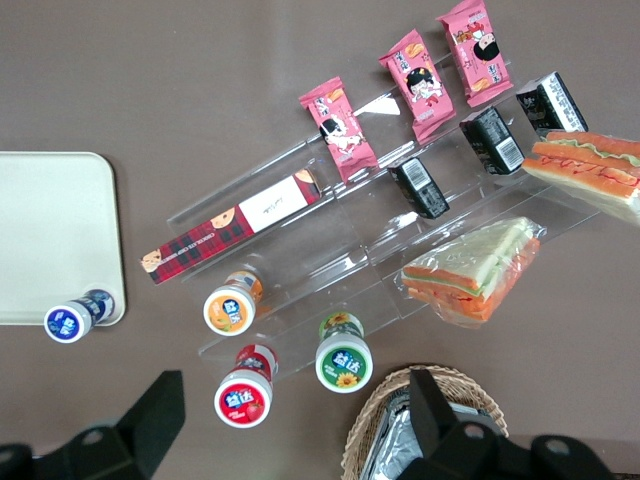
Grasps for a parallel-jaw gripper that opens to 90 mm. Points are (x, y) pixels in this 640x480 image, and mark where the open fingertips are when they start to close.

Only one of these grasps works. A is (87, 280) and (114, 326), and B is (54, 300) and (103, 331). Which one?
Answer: B

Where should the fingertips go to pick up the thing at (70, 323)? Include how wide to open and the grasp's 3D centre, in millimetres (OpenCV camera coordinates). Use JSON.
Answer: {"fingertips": [[61, 295], [92, 339]], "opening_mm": 74, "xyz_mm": [-349, 109, 539]}

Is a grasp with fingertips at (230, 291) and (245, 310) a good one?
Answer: No

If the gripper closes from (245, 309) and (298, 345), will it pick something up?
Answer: No

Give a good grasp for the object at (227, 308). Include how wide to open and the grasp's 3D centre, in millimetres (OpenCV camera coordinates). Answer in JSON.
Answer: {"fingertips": [[207, 285], [261, 322]], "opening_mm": 77, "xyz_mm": [-105, 74, 453]}

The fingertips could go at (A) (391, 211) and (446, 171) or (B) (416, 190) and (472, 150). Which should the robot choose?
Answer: A

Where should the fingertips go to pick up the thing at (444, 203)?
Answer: [[397, 200], [435, 173]]

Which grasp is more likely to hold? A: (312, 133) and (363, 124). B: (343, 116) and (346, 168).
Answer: A

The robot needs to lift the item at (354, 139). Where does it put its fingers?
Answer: [[317, 145], [363, 119]]

